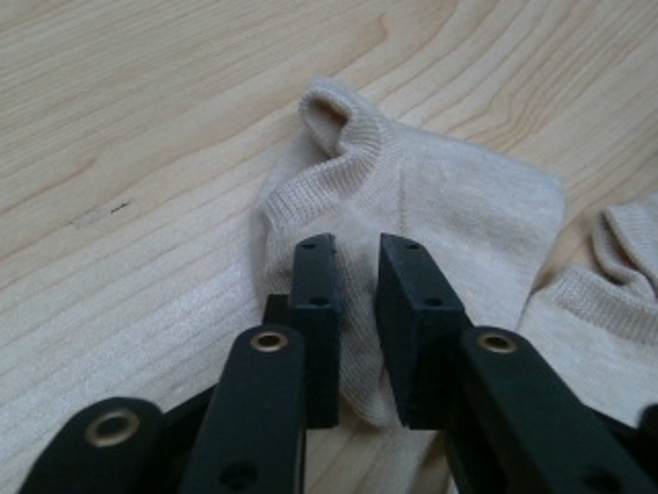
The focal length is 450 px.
What depth would a depth sensor at the camera report for the spot at pixel <599, 147>? In inches, please. Digits only.
Answer:
6.7
Less than 1.8 inches from the camera: is that where the spot at pixel <478, 235> is? Yes or no?
Answer:
No.
Tell me how far into the scene the spot at pixel <3, 124> sits, measured from the camera. In inches, please. Digits only.
Answer:
5.6
How far off is the spot at pixel <369, 320> from whoever took this picture? In inches, please. Digits only.
Answer:
3.7
